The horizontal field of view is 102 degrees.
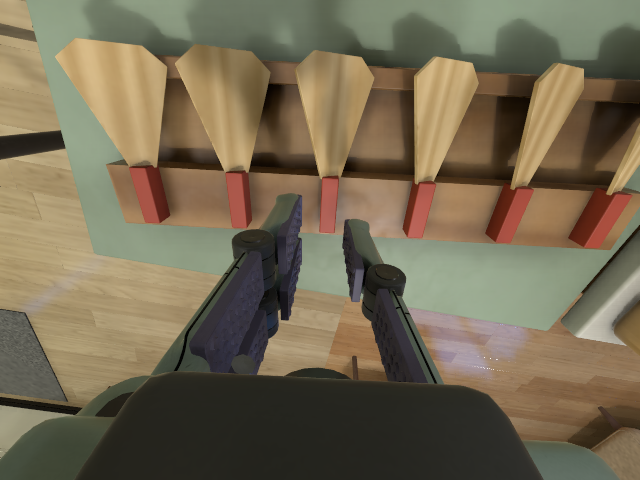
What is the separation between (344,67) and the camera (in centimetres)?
15.7

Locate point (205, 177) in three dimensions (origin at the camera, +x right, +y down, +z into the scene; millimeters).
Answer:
(-88, -48, 199)

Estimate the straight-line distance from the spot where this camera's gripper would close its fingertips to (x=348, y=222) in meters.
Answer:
0.02

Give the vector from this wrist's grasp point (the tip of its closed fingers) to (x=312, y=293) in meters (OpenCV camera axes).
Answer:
(-0.038, 0.257, 1.127)

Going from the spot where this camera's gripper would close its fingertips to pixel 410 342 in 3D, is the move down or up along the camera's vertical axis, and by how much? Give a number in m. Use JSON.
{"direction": "down", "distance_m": 0.024}

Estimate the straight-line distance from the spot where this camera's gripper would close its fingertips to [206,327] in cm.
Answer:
8.1

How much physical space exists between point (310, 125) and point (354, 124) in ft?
0.11

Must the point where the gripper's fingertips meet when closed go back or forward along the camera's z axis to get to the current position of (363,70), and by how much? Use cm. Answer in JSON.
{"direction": "forward", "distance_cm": 3.0}

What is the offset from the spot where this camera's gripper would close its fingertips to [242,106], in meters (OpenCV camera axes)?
(-0.052, -0.092, 0.037)

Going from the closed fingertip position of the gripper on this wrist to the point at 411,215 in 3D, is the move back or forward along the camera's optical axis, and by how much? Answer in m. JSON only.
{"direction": "forward", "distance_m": 0.060}

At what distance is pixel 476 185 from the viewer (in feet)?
0.64

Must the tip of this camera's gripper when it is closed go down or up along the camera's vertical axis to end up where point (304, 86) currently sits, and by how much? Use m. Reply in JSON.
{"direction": "up", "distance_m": 0.094}

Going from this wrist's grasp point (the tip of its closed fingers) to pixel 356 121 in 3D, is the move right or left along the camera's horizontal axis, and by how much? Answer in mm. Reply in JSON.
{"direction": "right", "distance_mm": 24}

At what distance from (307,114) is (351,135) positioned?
3.6cm

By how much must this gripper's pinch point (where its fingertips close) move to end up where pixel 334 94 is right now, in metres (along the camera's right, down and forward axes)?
(0.008, -0.095, 0.028)

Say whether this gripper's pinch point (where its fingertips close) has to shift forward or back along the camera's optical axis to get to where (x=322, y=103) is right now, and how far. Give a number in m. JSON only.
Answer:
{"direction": "forward", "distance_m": 0.027}

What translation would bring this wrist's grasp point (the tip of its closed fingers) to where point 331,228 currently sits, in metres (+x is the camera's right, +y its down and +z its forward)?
(0.008, -0.013, 0.065)

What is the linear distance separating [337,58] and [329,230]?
110mm

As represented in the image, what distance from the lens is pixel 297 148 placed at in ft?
0.68

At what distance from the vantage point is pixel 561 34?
17.3 centimetres
